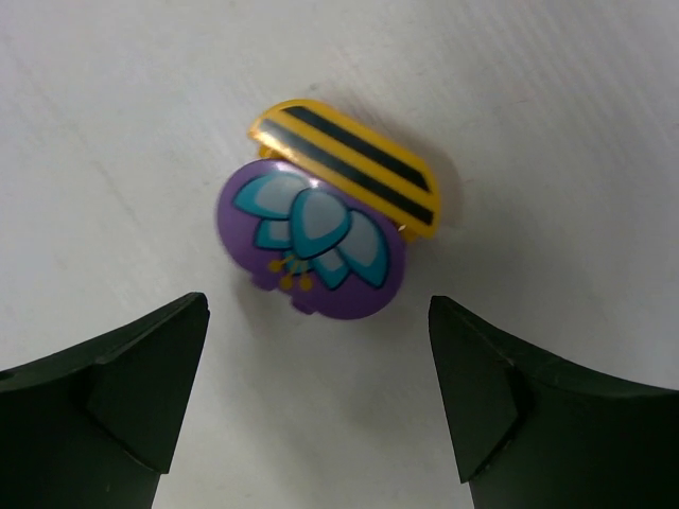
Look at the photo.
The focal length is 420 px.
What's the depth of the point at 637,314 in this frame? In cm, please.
The point at 637,314 sits about 14.6 centimetres away.

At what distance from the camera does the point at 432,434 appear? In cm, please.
Looks like 17.2 centimetres.

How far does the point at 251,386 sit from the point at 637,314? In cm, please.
They're about 15.2 centimetres apart.

